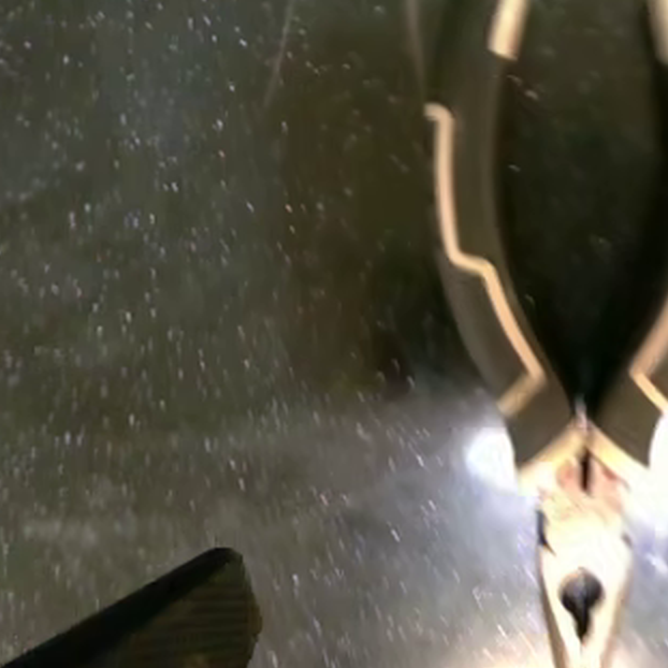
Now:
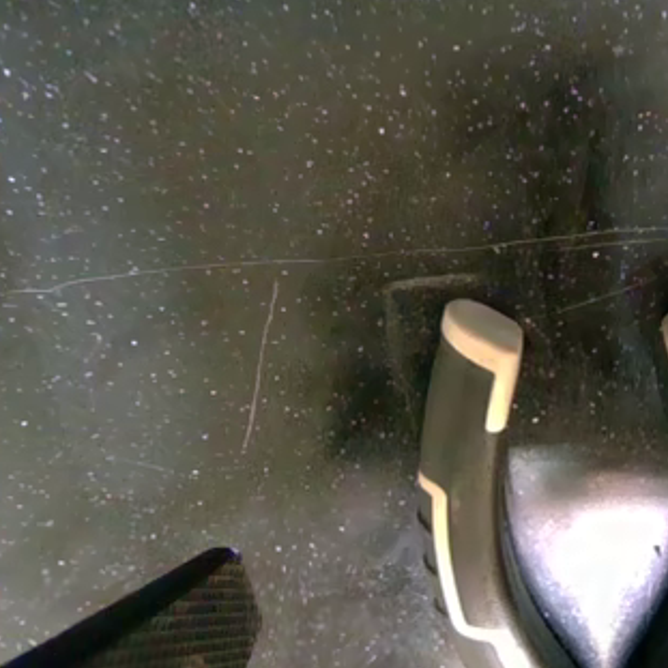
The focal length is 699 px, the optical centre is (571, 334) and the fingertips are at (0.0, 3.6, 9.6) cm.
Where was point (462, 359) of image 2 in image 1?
out of view
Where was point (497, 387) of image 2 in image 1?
[503, 11]
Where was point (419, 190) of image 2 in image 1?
out of view
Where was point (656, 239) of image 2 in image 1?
out of view
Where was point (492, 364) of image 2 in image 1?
out of view
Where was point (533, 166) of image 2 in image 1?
out of view
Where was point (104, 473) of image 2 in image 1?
[135, 118]
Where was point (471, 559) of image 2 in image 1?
[470, 190]
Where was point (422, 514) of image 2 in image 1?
[427, 143]
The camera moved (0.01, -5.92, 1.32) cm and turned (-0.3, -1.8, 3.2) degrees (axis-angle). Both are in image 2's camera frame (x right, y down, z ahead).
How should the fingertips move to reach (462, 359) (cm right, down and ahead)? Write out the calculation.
Same point in image 1: out of view, so can't triangulate
Depth: about 9.8 cm
Right of the camera = (x - centre x) * depth / focal length = (462 - 571) * 9.8 / 699 = -1.5 cm
Down from the camera = (y - centre y) * depth / focal length = (359 - 334) * 9.8 / 699 = 0.4 cm
Offset = (right, down, depth) - fingertips = (-1.5, 0.4, 9.8) - (0.0, 3.6, 9.6) = (-1.5, -3.2, 0.2) cm
Would the fingertips close on that exact spot? no
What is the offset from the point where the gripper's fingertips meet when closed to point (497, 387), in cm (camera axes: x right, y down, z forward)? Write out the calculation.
Same point in image 1: (503, 11)
Lens distortion: small
With the camera's turn undone = (503, 11) rotated by (0.3, 1.8, -3.2) degrees = (507, 11)
Disparity in y = 11 - 387 = -376 px
Pixels from centre = 11 - 334 = -323 px
Depth = (focal length * move down - pixels from centre * move ahead) / disparity = (699 * (-5.92) - (-323) * 1.32) / (-376) = (-4138.08 - (-426.36)) / (-376) = -3711.72 / (-376) = 9.9 cm
Right of the camera = (x - centre x) * depth / focal length = (497 - 571) * 9.9 / 699 = -1.0 cm
Down from the camera = (y - centre y) * depth / focal length = (387 - 334) * 9.9 / 699 = 0.8 cm
Offset = (right, down, depth) - fingertips = (-1.0, 0.8, 9.9) - (0.0, 3.6, 9.6) = (-1.0, -2.8, 0.3) cm
Would the fingertips close on that exact spot? no
